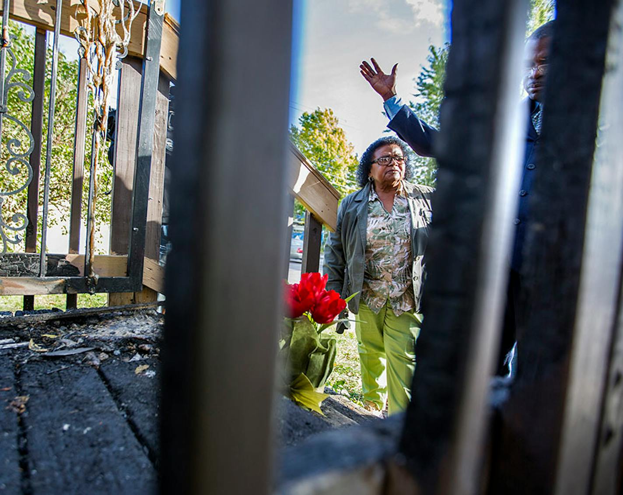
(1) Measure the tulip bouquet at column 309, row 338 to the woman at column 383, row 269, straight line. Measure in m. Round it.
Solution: 1.1 m
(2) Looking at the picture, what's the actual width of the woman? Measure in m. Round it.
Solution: 0.5 m
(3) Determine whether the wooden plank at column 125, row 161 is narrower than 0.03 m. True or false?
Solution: False
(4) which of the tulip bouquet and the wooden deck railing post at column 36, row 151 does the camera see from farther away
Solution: The wooden deck railing post
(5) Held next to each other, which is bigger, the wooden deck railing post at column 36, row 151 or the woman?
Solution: The woman
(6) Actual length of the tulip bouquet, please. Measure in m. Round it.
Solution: 0.3 m
